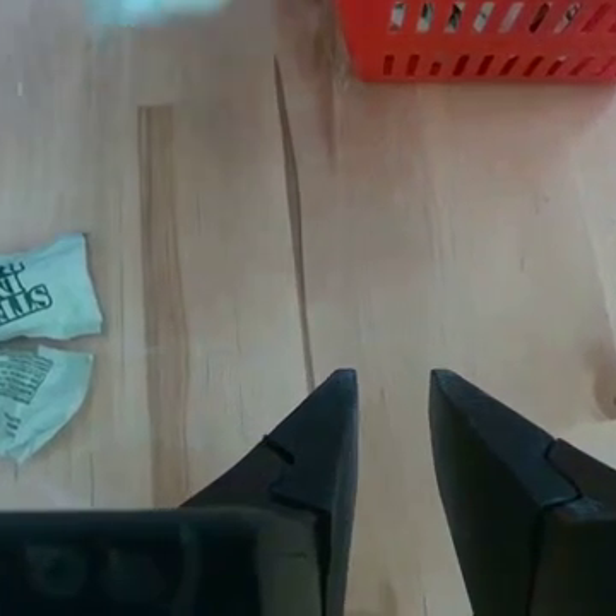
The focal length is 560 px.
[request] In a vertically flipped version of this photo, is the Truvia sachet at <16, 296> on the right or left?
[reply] Left.
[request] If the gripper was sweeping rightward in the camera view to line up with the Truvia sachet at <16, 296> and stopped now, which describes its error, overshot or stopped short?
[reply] Overshot.
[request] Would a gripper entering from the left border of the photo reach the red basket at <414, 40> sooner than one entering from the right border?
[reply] No.
